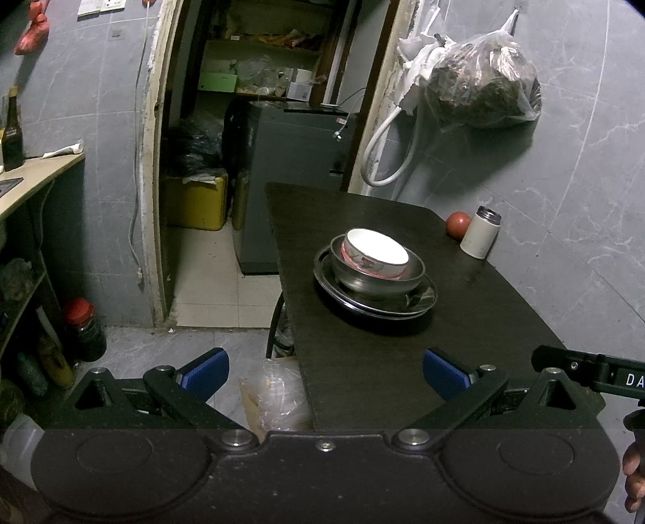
Operator: Is point 224,194 less than 76 centimetres away from where the picture was taken? Return a boolean.
Robot: False
Operator: Is point 256,497 less than 1.8 centimetres away from where the picture was taken? Return a boolean.
Robot: False
Operator: Is point 280,145 less than 240 centimetres away from where the picture was taken? Return a boolean.
Robot: True
Operator: Is point 520,252 less than 110 centimetres away from where the picture was taken? Return a boolean.
Robot: True
